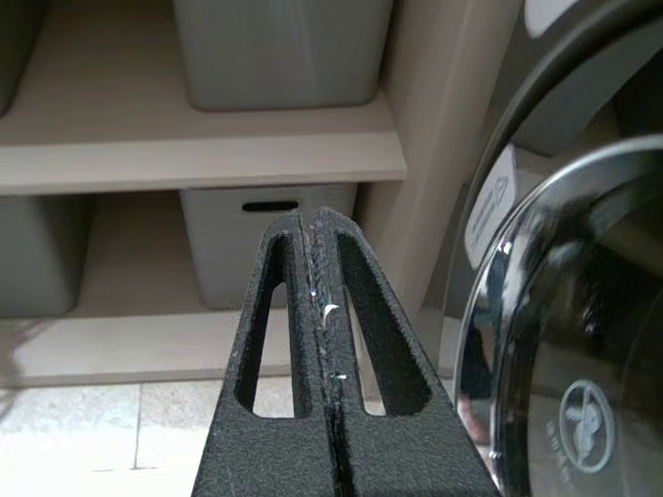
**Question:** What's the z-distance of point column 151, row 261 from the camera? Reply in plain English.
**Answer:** 1.047 meters from the camera.

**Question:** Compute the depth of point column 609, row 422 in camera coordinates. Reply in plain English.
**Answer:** Around 0.345 meters.

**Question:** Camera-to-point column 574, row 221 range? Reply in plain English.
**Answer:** I'd estimate 0.356 meters.

